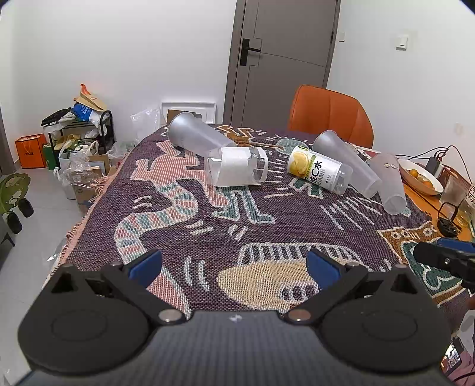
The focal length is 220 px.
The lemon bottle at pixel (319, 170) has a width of 6.1 centimeters.
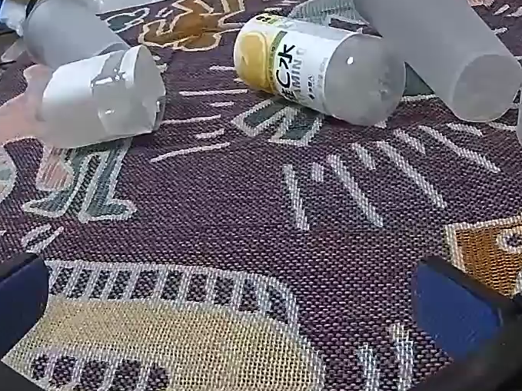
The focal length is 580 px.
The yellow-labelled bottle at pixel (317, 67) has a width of 5.9 centimeters.
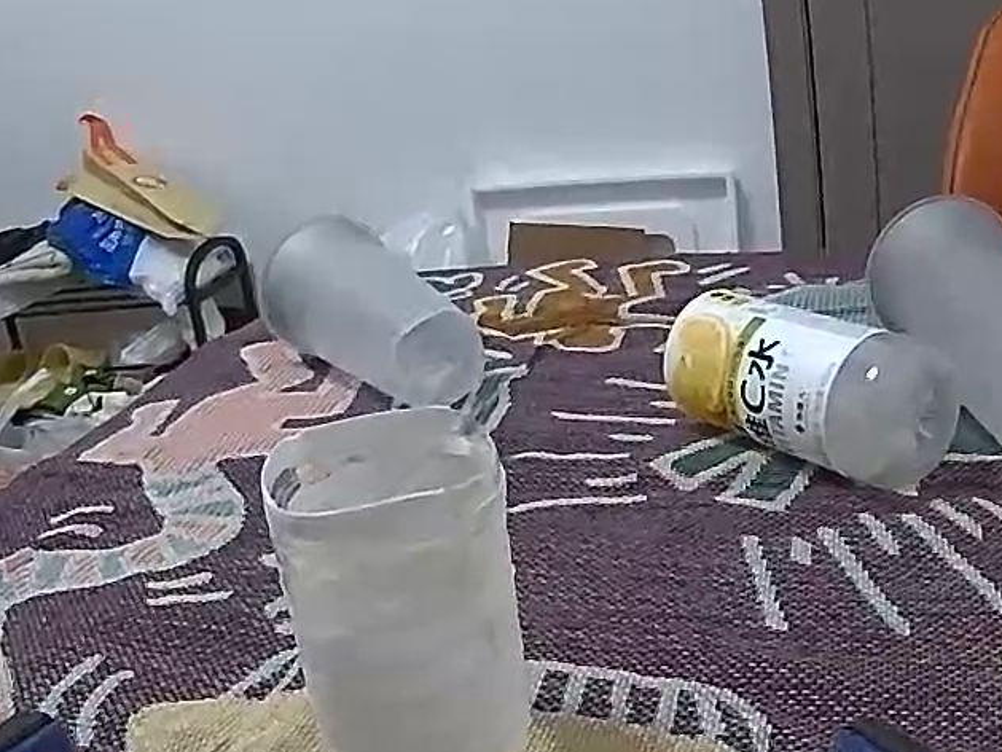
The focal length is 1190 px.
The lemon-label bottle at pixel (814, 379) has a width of 5.9 centimeters.
